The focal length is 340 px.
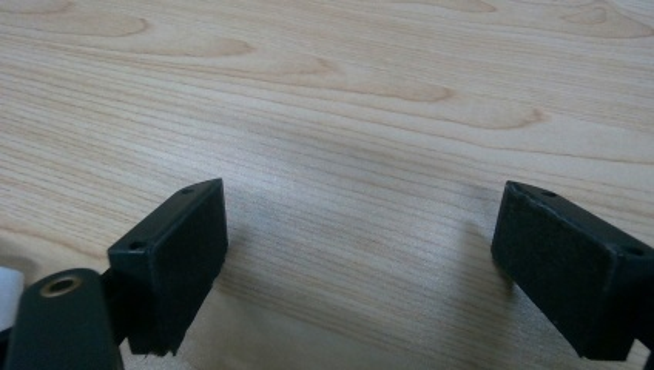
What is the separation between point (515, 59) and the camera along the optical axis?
0.139m

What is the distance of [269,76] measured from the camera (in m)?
0.135

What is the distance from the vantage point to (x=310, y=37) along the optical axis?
0.146 meters

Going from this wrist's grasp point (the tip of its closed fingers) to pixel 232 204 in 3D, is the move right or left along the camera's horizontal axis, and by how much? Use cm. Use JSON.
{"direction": "left", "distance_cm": 3.9}

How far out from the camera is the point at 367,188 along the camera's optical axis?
0.111 meters

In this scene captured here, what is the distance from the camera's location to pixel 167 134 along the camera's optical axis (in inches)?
4.79

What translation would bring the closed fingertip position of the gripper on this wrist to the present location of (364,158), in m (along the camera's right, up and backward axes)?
(0.004, 0.016, -0.004)

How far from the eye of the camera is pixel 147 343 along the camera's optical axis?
0.207 feet

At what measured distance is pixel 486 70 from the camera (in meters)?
0.137

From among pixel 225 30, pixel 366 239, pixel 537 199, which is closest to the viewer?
pixel 537 199

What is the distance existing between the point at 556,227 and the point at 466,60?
0.308 ft

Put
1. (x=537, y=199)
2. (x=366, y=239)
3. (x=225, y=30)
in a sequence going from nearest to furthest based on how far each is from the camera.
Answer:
(x=537, y=199) → (x=366, y=239) → (x=225, y=30)

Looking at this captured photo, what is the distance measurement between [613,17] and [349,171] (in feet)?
0.481

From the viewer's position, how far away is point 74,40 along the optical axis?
14.5 centimetres

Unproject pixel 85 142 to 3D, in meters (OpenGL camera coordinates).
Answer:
(-0.087, 0.015, -0.120)

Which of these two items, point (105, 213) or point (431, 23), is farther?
point (431, 23)

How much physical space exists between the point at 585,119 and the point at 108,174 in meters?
0.173

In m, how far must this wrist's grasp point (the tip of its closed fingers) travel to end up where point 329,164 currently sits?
0.016

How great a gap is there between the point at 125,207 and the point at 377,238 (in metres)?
0.081

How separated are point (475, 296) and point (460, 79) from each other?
8.5 centimetres

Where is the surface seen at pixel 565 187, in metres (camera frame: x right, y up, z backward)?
(0.080, -0.001, -0.111)

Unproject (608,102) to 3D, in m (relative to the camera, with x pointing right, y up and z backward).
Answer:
(0.109, 0.032, -0.128)

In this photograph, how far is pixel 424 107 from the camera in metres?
0.128

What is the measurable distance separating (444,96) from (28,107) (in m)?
0.161

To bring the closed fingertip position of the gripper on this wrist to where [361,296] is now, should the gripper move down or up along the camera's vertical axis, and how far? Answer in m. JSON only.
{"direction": "down", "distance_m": 0.025}
